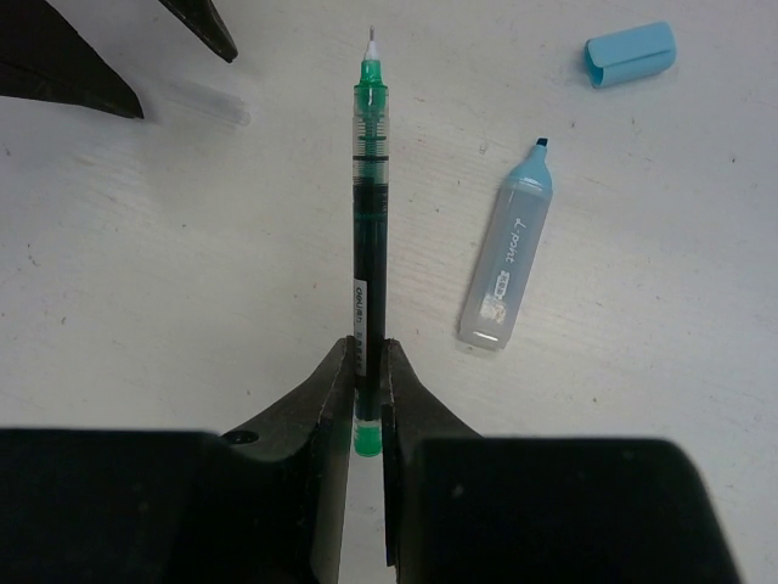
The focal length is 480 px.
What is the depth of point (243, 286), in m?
0.227
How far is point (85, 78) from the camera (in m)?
0.190
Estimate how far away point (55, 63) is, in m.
0.177
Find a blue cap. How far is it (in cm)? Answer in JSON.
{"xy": [641, 51], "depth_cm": 22.5}
